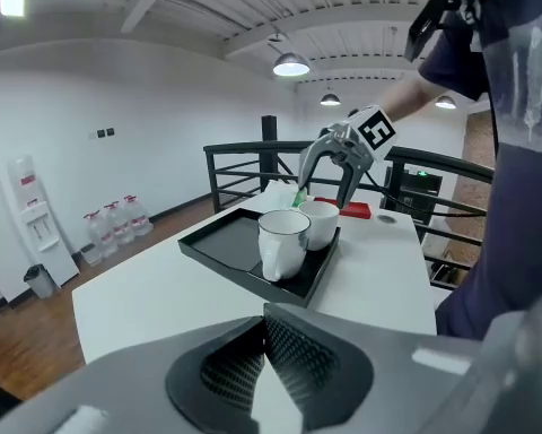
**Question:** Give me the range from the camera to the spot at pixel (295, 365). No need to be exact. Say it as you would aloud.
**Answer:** seven centimetres

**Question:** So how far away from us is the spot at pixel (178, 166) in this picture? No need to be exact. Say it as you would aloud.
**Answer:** two hundred forty-four centimetres

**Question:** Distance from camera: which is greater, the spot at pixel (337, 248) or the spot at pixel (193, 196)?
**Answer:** the spot at pixel (193, 196)

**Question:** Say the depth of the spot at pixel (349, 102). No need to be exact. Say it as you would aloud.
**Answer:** four hundred twenty-five centimetres

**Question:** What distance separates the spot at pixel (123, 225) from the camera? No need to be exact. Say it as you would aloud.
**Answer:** one hundred seventy-one centimetres

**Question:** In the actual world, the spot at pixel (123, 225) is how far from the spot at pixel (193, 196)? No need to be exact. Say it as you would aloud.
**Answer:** one hundred twenty-nine centimetres

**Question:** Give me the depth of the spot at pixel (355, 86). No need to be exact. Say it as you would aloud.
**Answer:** four hundred one centimetres

